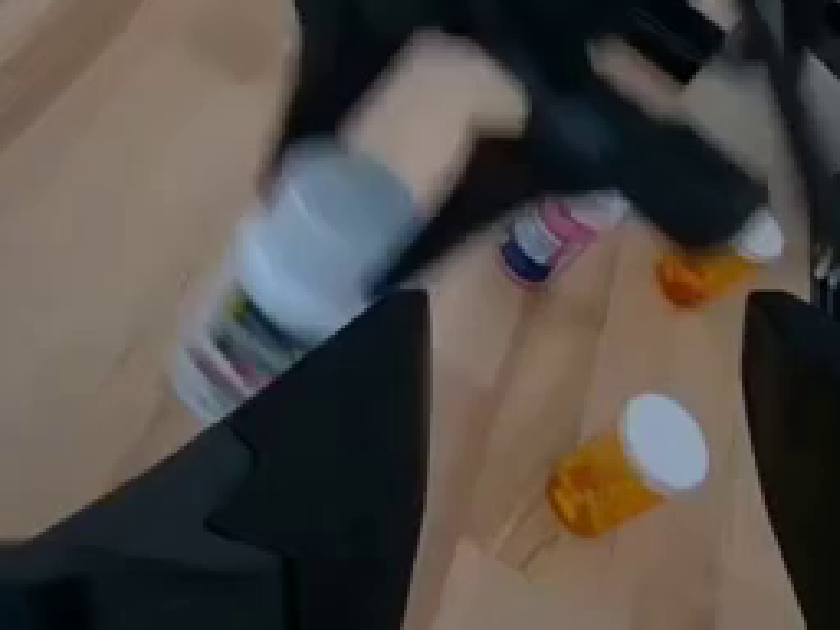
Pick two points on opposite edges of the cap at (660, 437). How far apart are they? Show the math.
Real span: about 4.6 cm
Edges: (632, 400), (697, 487)
Span in pixels = sqrt((697 - 632)^2 + (487 - 400)^2) = 109 px
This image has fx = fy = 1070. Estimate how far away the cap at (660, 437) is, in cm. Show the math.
Depth = focal length * real span / span in pixels = 1070 * 4.6 / 109 = 45.2 cm
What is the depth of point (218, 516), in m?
0.06
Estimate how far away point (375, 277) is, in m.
0.31
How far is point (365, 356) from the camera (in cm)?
8.6
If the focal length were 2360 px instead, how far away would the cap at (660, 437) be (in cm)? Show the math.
Depth = focal length * real span / span in pixels = 2360 * 4.6 / 109 = 99.6 cm
